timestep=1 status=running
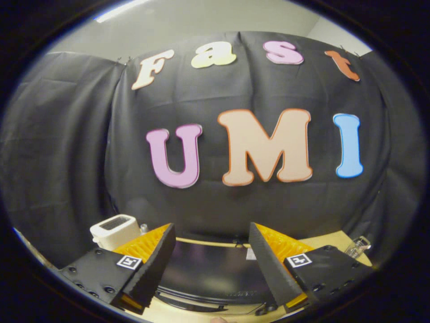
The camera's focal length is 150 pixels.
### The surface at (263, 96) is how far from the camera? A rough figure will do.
Its depth is about 50 cm.

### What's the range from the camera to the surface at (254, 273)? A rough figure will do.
Around 29 cm.

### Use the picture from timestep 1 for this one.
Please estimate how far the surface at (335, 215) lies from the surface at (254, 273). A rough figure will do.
Somewhere around 49 cm.

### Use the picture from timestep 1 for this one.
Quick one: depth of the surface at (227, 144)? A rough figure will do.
Looks like 55 cm.

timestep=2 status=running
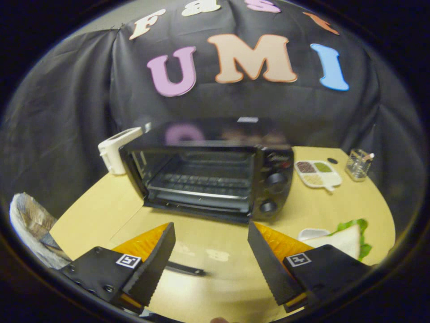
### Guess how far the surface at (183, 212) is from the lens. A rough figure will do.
Estimated at 30 cm.

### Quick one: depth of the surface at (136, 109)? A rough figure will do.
Approximately 74 cm.

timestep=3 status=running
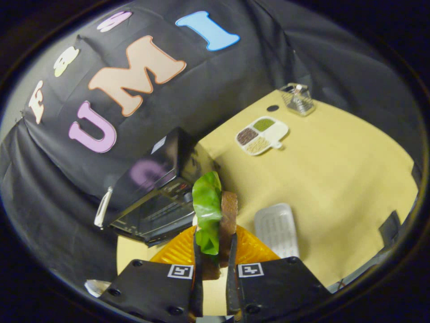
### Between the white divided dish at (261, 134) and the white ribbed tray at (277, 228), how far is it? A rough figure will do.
I'd say 33 cm.

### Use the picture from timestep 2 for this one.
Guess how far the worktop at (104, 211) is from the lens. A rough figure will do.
It's roughly 34 cm from the lens.

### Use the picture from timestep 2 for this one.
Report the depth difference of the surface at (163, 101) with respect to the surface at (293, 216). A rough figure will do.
Close to 41 cm.

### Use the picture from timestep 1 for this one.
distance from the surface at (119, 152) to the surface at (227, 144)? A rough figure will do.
Just about 61 cm.

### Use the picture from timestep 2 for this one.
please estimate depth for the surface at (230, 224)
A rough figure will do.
It's roughly 28 cm from the lens.

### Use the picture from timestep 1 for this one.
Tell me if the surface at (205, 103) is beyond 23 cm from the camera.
Yes

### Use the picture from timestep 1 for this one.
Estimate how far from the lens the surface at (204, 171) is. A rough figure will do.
59 cm or so.

